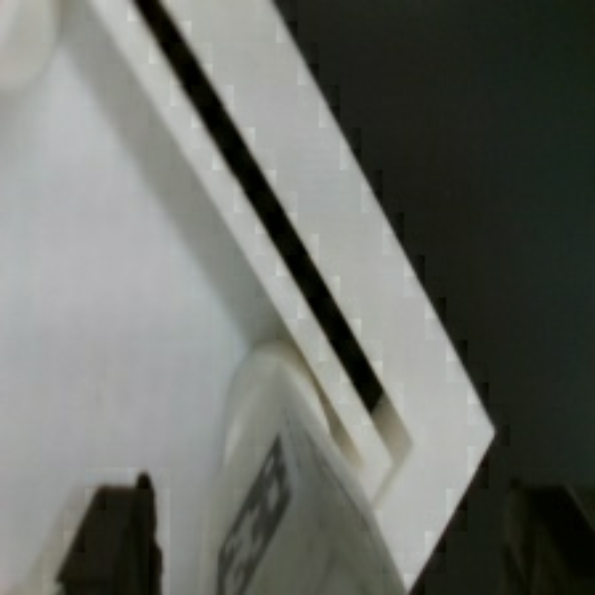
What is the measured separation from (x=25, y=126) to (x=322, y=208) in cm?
9.3

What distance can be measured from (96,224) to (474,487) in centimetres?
14.8

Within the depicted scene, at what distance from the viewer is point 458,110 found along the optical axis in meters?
0.150

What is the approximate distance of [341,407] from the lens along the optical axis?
12.7cm

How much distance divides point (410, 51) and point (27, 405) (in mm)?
144

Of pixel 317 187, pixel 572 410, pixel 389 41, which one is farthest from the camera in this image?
pixel 572 410

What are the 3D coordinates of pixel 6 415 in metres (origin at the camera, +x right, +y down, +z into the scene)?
(-0.096, 0.022, 0.136)

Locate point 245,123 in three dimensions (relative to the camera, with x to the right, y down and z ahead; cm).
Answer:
(-1.5, -2.6, 11.4)

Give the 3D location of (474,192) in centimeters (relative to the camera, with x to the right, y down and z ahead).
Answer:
(6.3, -2.1, 15.4)

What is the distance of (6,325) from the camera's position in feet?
0.438

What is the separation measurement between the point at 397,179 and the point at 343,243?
0.038 meters

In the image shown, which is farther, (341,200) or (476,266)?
(476,266)

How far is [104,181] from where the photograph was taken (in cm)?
13.4

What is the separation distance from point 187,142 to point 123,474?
70mm

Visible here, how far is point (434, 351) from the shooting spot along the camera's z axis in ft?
0.423

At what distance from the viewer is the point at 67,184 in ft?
0.434

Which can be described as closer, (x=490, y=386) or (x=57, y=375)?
(x=57, y=375)

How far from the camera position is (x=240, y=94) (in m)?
0.113

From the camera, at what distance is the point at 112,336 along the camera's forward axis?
0.455ft

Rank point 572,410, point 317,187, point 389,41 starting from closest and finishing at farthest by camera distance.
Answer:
point 317,187 → point 389,41 → point 572,410

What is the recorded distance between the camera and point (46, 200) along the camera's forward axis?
13.2 centimetres

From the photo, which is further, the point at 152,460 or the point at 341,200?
the point at 152,460

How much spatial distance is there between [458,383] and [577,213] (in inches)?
2.84
